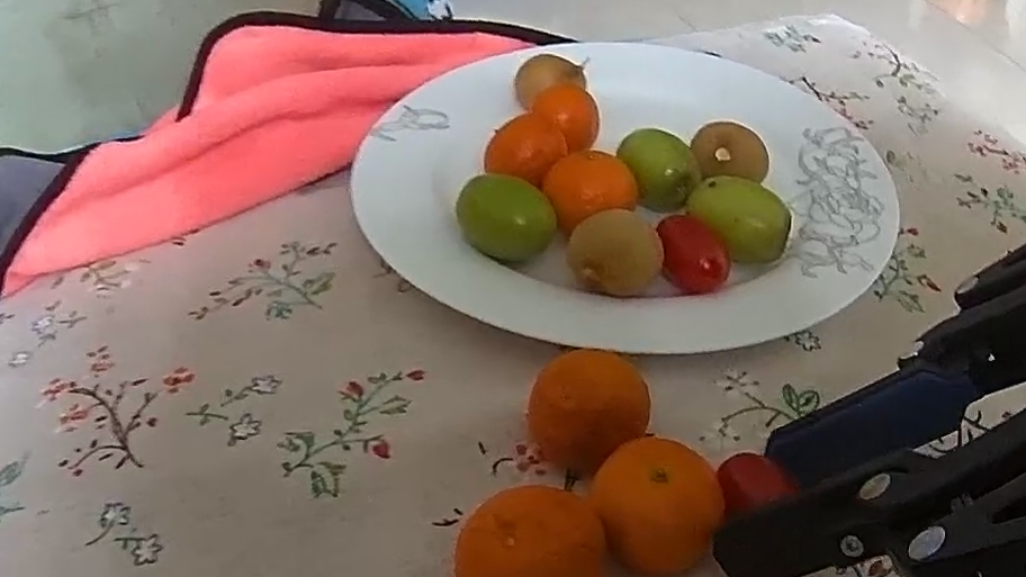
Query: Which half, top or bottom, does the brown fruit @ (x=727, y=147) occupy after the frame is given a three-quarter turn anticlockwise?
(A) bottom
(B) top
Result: A
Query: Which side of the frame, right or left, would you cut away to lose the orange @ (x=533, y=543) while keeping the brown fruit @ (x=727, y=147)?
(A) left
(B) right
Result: A
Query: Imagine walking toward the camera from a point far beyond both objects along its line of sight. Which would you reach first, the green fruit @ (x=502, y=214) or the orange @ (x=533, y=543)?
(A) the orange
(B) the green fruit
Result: B
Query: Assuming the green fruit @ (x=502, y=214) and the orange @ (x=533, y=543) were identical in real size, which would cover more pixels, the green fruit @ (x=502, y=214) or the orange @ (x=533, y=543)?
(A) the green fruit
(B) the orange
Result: B
